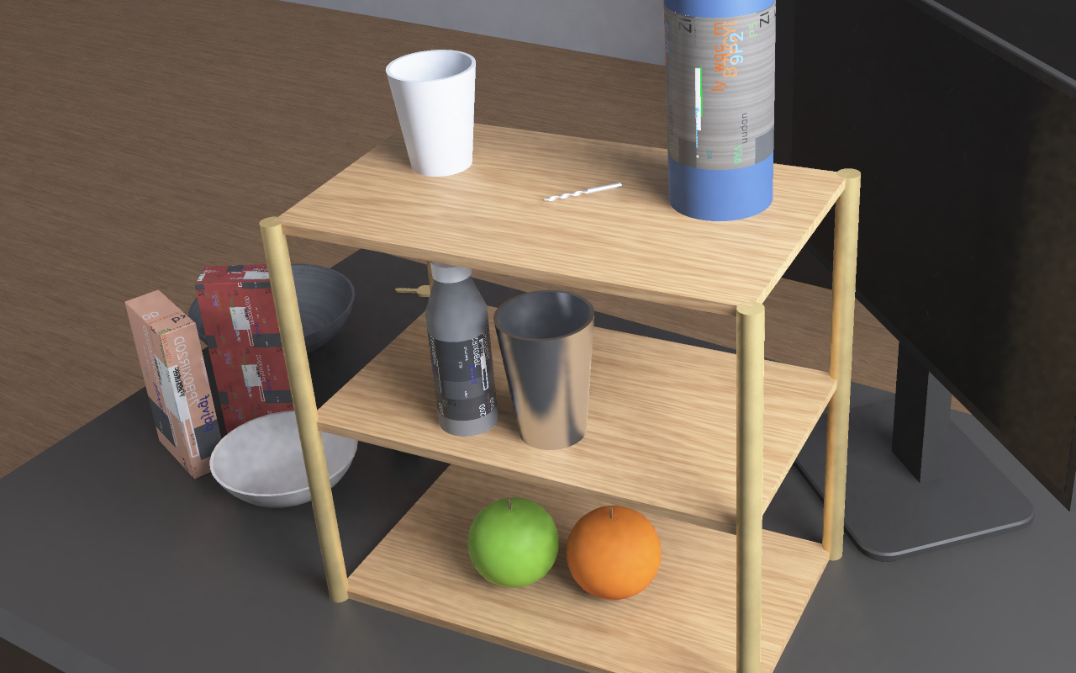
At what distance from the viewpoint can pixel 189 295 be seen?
3669mm

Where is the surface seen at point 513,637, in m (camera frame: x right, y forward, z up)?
(-0.021, 1.195, -0.249)

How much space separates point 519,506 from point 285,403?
337mm

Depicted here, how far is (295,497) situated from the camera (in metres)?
1.342

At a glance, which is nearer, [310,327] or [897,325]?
[897,325]

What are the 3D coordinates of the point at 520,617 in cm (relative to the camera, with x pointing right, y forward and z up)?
(-1.5, 121.5, -23.7)

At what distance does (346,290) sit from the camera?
1.664 m

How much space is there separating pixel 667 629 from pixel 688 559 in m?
0.091

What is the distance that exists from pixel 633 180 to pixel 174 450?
24.30 inches

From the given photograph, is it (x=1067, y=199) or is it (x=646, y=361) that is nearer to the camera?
(x=1067, y=199)

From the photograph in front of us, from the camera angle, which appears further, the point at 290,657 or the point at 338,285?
the point at 338,285

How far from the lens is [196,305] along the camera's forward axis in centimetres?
164.4

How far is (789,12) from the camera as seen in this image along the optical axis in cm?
318.0

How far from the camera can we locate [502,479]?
4.540 feet

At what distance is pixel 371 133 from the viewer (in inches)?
177.54

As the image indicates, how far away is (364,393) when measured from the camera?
120.0 cm

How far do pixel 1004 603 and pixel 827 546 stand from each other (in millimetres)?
152
